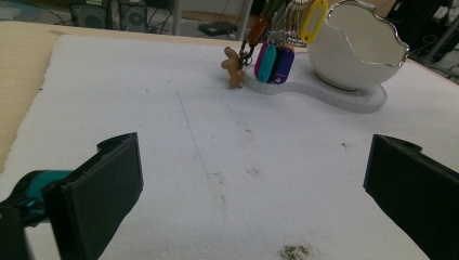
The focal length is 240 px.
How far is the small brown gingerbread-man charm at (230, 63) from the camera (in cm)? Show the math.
Real size ~ 5.4 cm
Edges: (224, 49), (242, 86)
Apparent size = sqrt((242 - 224)**2 + (86 - 49)**2) = 41 px
Distance from the camera = focal length * real size / apparent size = 240 * 5.4 / 41 = 31.6 cm
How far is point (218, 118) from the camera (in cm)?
25.7
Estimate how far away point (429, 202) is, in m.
0.07
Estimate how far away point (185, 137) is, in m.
0.23
